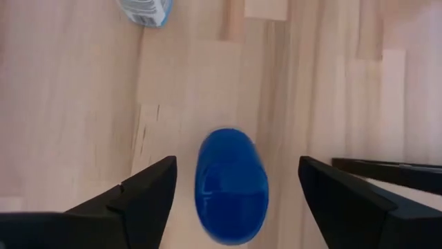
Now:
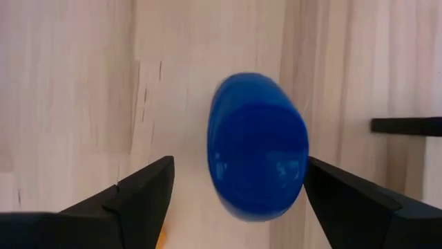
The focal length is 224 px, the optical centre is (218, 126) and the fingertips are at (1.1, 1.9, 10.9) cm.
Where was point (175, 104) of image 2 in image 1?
[169, 141]
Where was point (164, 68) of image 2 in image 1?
[161, 111]
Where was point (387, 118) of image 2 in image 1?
[344, 158]
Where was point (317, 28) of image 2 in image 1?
[288, 83]
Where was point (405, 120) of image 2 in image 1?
[357, 161]
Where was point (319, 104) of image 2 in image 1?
[290, 144]
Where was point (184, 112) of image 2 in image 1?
[176, 149]
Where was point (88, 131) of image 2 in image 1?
[92, 162]
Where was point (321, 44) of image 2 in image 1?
[291, 96]
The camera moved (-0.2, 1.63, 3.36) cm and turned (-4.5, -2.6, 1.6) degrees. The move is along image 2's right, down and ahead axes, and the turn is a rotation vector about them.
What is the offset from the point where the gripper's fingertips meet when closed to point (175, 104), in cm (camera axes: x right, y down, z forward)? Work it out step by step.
Same point in image 1: (169, 141)
Lens distortion: small
With the camera's turn undone = (169, 141) rotated by (4.5, 2.6, -1.6) degrees = (180, 125)
Disparity in y = 125 − 104 = 21 px
Pixels from centre = 125 − 126 = -1 px
Depth = (focal length × move down − pixels from centre × move ahead) ÷ disparity = (224 × 1.63 − (-1) × 3.36) ÷ 21 = (365.12 − (-3.36)) ÷ 21 = 368.48 ÷ 21 = 17.5 cm
Right of the camera = (x − centre x) × depth ÷ focal length = (175 − 218) × 17.5 ÷ 224 = -3.4 cm
Down from the camera = (y − centre y) × depth ÷ focal length = (104 − 126) × 17.5 ÷ 224 = -1.7 cm
From the fingertips = (right, down, depth) − fingertips = (-3.4, -1.7, 17.5) − (1.1, 1.9, 10.9) = (-4.5, -3.6, 6.6) cm
Between the fingers? no
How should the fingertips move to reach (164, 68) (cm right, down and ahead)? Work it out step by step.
Same point in image 1: (161, 111)
Lens distortion: small
With the camera's turn undone = (161, 111) rotated by (4.5, 2.6, -1.6) degrees = (171, 95)
Disparity in y = 95 − 68 = 27 px
Pixels from centre = 95 − 126 = -31 px
Depth = (focal length × move down − pixels from centre × move ahead) ÷ disparity = (224 × 1.63 − (-31) × 3.36) ÷ 27 = (365.12 − (-104.16)) ÷ 27 = 469.28 ÷ 27 = 17.4 cm
Right of the camera = (x − centre x) × depth ÷ focal length = (164 − 218) × 17.4 ÷ 224 = -4.2 cm
Down from the camera = (y − centre y) × depth ÷ focal length = (68 − 126) × 17.4 ÷ 224 = -4.5 cm
From the fingertips = (right, down, depth) − fingertips = (-4.2, -4.5, 17.4) − (1.1, 1.9, 10.9) = (-5.3, -6.4, 6.5) cm
Between the fingers? no
